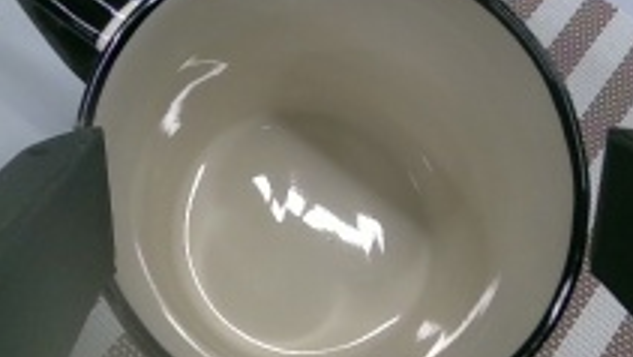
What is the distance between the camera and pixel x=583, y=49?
0.225 m.
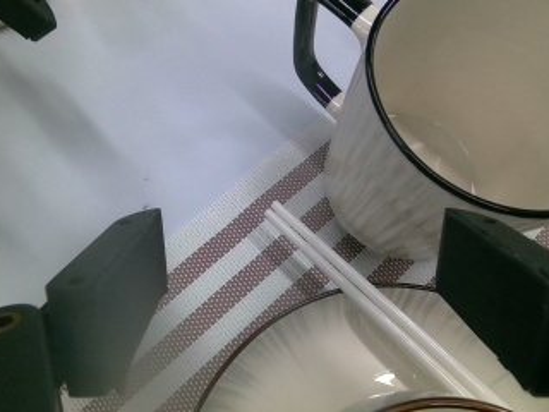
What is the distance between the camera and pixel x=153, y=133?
0.211 m.
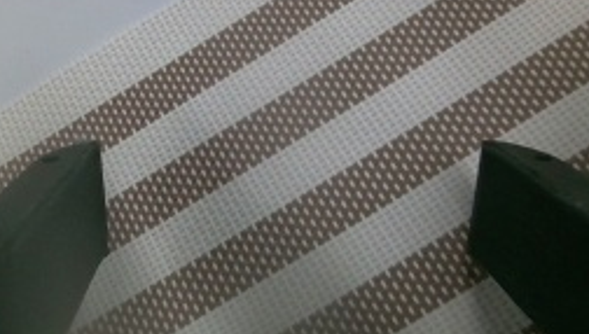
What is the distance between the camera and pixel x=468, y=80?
0.118 m.
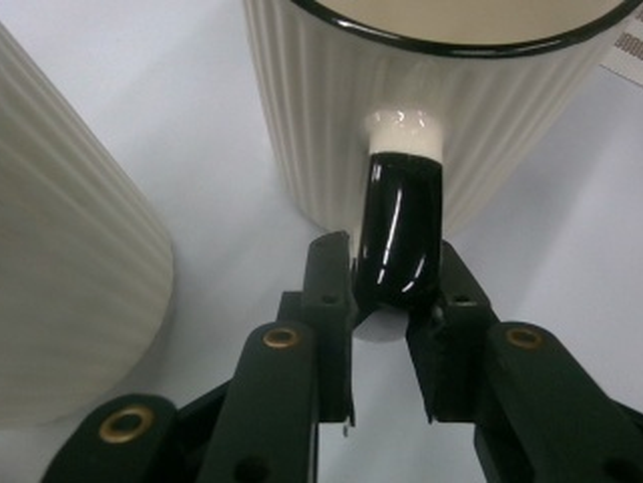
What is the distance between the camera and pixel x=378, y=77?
0.075 m.
